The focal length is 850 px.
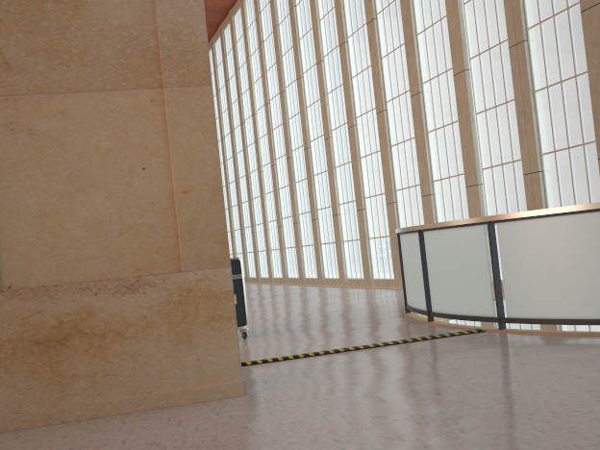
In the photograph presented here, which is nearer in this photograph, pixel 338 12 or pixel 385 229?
pixel 385 229

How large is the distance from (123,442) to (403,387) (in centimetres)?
301

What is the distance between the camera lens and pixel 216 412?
8649 mm

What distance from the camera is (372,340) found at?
44.3ft

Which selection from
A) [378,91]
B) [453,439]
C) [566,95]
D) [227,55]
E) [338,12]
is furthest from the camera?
[227,55]

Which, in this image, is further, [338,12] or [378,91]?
[338,12]

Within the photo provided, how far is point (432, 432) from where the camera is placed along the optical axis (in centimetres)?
681

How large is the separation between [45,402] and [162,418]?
4.36 feet

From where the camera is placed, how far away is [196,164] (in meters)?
9.55

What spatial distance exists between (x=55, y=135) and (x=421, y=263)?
8020mm

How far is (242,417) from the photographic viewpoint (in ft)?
27.1

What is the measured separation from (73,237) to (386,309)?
446 inches

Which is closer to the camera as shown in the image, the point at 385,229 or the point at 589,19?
the point at 589,19

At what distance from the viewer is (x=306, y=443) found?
6867 millimetres

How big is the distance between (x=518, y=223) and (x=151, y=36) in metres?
6.07

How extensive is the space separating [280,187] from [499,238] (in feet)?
115

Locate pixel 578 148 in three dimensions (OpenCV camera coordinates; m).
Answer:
(6.86, -1.88, 20.97)

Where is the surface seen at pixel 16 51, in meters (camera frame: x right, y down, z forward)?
(-3.03, -1.86, 9.11)

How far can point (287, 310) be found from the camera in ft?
73.9

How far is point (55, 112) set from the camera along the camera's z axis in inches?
362

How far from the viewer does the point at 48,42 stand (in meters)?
9.21

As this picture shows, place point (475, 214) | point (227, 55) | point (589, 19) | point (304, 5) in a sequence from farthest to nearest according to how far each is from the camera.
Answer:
point (227, 55) → point (304, 5) → point (475, 214) → point (589, 19)

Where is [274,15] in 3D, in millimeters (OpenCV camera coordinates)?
(-1351, -11087, 45107)
